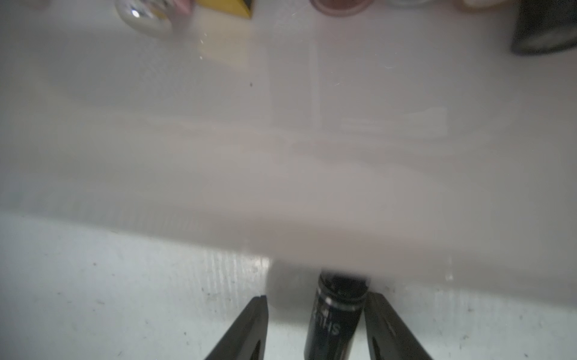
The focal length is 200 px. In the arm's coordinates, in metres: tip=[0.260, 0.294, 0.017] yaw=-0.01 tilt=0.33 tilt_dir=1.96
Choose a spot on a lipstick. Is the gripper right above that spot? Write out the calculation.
Lipstick: pixel (334, 324)
Spot straight below the gripper: (313, 304)
Error right in the picture ~ 0.009 m
Error up in the picture ~ -0.001 m
Picture right, in the arm's axes = (cos(yaw), sin(yaw)) = (cos(-0.01), sin(-0.01)) = (1.000, -0.010)
Picture up, in the arm's axes = (-sin(yaw), cos(yaw)) = (0.010, 1.000)
Move = error right * picture right + error up * picture up = 0.009 * (1.000, -0.010) + (-0.001) * (0.010, 1.000) = (0.009, -0.001) m
New position = tip + move = (0.260, 0.294) + (0.009, -0.001) = (0.269, 0.293) m
Distance to move = sqrt(0.009**2 + (-0.001)**2) = 0.009 m
Lined up (within 0.02 m)? 0.009 < 0.02, so yes
